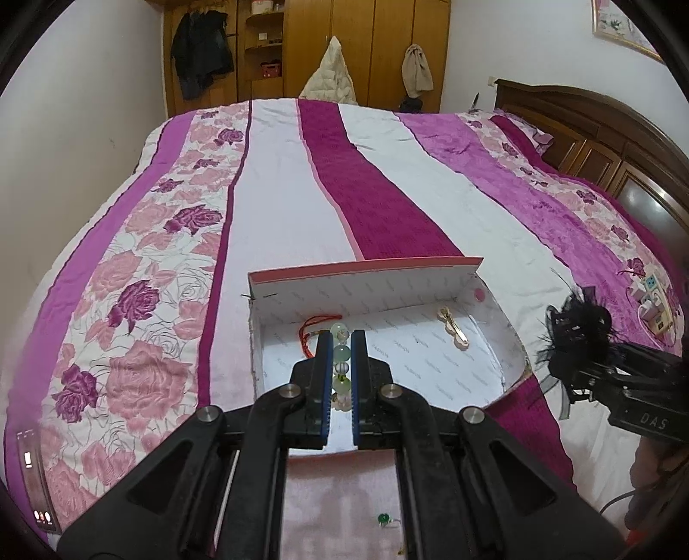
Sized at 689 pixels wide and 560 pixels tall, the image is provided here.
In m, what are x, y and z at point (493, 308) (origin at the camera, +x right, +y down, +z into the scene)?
(0.189, 0.042, 0.285)

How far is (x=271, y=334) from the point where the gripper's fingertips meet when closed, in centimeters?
17.5

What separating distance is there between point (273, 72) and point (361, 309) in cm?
258.4

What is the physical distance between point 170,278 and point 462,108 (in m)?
2.575

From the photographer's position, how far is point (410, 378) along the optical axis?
0.256 m

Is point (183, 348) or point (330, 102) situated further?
point (330, 102)

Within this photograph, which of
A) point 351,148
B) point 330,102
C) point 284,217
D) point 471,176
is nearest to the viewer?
point 284,217

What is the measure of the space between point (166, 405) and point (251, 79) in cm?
289.1

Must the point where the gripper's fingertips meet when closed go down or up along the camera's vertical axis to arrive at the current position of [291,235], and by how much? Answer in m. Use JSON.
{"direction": "up", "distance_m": 0.098}

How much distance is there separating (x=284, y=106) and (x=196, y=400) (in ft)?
3.605

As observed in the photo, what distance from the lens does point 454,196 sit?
593mm

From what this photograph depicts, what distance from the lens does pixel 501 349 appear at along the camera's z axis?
10.54 inches

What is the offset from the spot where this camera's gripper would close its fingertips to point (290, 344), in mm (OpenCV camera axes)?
(-53, 41, 147)

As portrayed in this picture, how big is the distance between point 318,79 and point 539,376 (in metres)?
2.420

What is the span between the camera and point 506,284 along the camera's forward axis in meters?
0.367

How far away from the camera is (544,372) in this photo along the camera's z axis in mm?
250

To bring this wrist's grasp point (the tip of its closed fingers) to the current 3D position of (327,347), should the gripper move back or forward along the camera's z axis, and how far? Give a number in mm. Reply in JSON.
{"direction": "back", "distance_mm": 26}

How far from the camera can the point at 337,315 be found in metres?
0.308

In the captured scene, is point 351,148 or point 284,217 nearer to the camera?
point 284,217

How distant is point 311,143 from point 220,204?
0.489 m

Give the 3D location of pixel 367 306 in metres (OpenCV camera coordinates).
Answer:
(0.032, 0.039, 0.315)

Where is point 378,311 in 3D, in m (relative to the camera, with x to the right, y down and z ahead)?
(0.048, 0.045, 0.323)

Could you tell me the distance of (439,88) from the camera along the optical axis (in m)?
2.061

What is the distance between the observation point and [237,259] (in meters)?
0.366

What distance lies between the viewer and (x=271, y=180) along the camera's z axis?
0.586 m

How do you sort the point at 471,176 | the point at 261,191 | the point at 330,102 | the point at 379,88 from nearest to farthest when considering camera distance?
1. the point at 261,191
2. the point at 471,176
3. the point at 330,102
4. the point at 379,88

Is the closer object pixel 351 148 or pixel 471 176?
pixel 471 176
